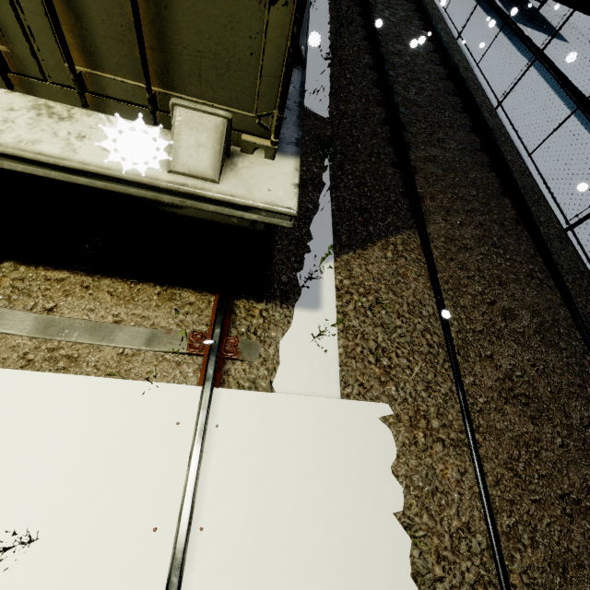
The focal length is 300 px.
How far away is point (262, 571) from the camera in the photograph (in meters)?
2.01

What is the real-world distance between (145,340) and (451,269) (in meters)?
3.68

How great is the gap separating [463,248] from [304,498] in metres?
3.71

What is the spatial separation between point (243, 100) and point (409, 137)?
478 cm

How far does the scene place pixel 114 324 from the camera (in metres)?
2.66

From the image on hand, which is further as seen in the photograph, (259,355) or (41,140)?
(259,355)

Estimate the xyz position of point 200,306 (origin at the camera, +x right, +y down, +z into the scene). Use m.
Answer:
(-0.94, 0.11, 2.94)

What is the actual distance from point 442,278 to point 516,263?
4.81 ft

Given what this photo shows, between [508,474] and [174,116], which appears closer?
[174,116]

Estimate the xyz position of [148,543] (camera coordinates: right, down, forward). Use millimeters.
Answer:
(-961, 1633, 1939)

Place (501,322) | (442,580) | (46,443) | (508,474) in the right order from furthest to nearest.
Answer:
(501,322)
(508,474)
(442,580)
(46,443)

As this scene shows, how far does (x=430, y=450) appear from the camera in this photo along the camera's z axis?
8.62 feet

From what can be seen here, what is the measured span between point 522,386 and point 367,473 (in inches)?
81.7

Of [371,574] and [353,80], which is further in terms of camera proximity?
[353,80]

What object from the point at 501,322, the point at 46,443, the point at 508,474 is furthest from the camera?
the point at 501,322

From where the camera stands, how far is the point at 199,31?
1.38m

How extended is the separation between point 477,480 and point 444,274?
7.44ft

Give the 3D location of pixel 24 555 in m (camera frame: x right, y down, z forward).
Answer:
(-1.64, 1.57, 1.78)

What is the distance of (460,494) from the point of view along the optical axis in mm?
2492

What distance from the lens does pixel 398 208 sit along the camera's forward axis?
422 centimetres

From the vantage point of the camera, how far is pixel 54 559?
71.2 inches

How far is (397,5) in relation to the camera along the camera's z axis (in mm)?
9297

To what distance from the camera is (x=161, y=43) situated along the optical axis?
1.43m
